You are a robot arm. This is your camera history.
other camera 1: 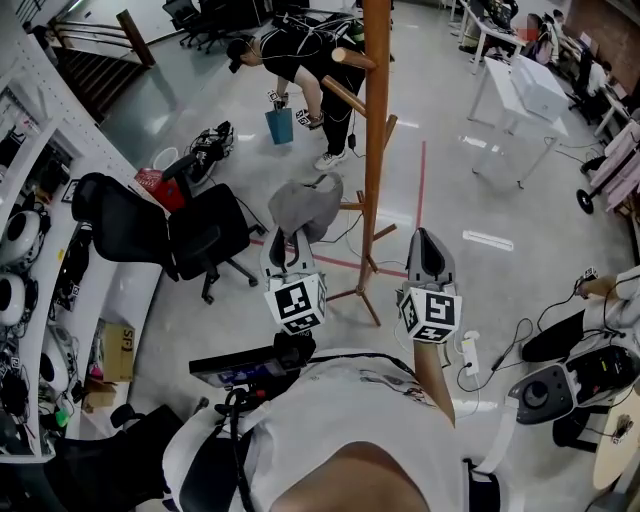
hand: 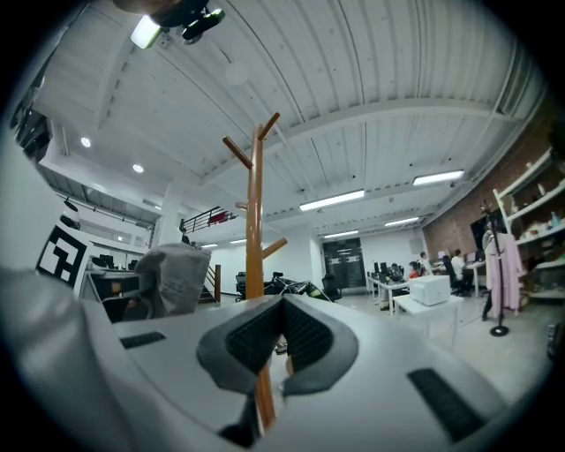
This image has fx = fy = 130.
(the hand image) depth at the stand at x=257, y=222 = 0.8 feet
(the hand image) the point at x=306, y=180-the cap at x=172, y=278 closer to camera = the cap at x=172, y=278
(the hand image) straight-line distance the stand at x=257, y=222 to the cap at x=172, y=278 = 0.6 feet
